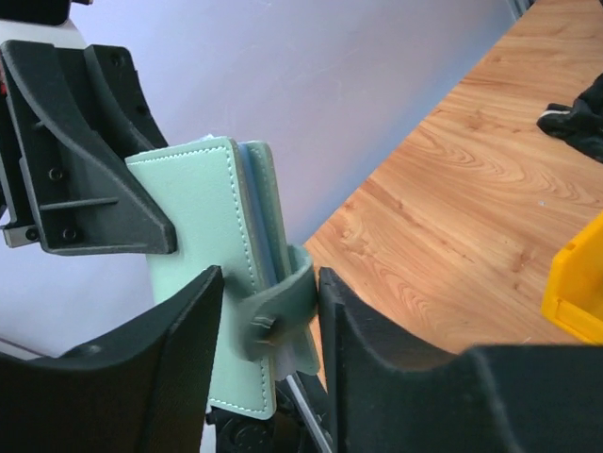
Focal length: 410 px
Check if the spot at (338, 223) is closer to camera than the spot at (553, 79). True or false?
False

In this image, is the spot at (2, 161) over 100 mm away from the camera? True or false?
True

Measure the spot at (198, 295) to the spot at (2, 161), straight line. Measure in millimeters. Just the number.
148

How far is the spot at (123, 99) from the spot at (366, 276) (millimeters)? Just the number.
463

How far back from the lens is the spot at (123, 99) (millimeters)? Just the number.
200

